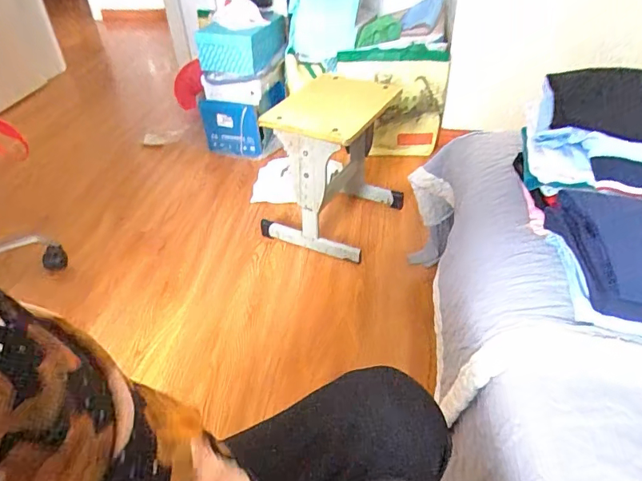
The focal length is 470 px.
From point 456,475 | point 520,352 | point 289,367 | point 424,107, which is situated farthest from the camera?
point 424,107

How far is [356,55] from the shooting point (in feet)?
5.016

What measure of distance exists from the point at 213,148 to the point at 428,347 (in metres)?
1.278

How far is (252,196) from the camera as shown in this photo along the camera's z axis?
159.4cm

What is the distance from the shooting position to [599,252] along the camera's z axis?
55.1cm

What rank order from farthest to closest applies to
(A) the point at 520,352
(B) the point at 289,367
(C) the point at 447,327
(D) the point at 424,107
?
(D) the point at 424,107, (B) the point at 289,367, (C) the point at 447,327, (A) the point at 520,352

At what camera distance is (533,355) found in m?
0.522

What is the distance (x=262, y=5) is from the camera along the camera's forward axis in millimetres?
1958

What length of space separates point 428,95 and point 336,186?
0.469 meters

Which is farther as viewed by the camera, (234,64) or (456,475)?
(234,64)

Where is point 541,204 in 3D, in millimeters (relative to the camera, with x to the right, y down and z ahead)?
(319, -53, 670)

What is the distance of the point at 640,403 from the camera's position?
46.2cm

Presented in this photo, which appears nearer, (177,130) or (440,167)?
(440,167)

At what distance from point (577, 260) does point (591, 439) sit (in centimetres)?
22.8

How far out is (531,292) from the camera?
588mm

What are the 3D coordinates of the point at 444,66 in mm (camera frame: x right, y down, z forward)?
(397, -561, 1503)

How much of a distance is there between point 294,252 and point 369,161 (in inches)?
22.25

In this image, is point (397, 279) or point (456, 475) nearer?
point (456, 475)

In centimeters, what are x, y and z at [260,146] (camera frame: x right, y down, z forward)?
(-22.9, -35.4, 176.3)

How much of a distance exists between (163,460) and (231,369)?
0.836 metres

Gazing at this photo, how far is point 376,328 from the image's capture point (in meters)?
1.076

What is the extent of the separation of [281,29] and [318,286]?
3.187 feet

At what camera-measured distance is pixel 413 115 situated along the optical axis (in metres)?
1.621
